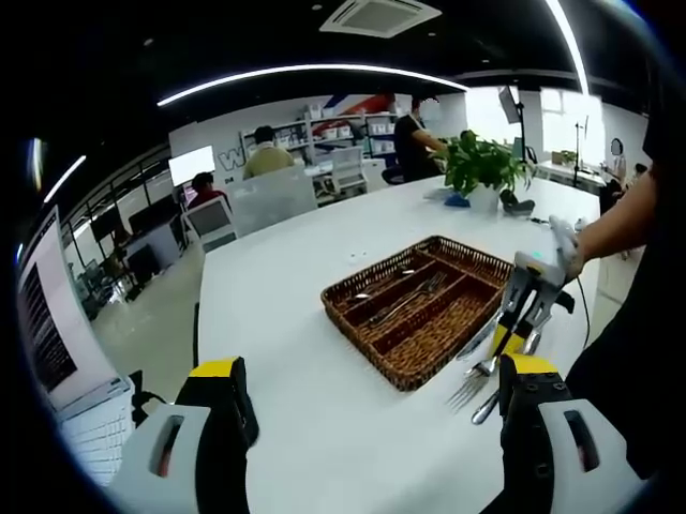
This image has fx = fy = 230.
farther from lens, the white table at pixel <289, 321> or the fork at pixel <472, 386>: the white table
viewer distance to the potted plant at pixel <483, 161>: 68.1 centimetres
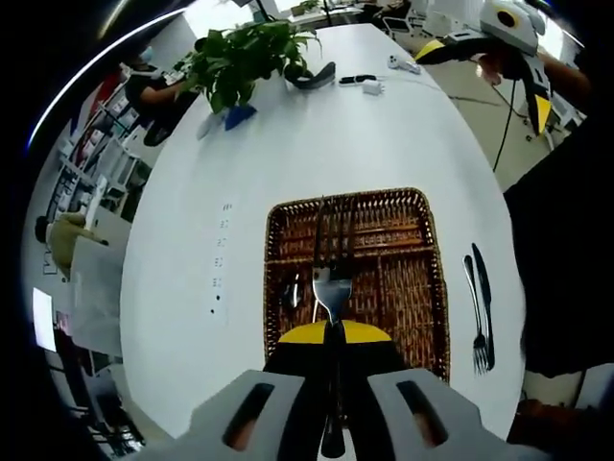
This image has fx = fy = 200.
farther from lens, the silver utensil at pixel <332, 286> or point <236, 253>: point <236, 253>
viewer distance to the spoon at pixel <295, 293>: 31.0 centimetres
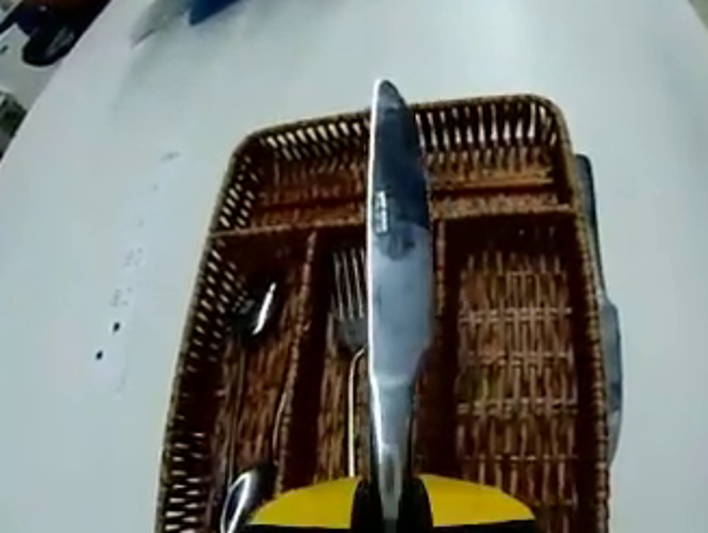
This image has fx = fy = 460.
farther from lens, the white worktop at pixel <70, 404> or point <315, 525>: the white worktop at pixel <70, 404>
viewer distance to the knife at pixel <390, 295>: 12.3 centimetres
